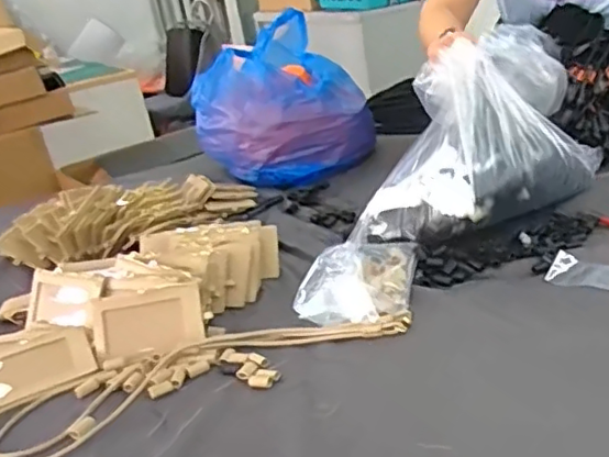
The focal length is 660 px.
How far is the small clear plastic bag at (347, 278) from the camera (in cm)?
75.8
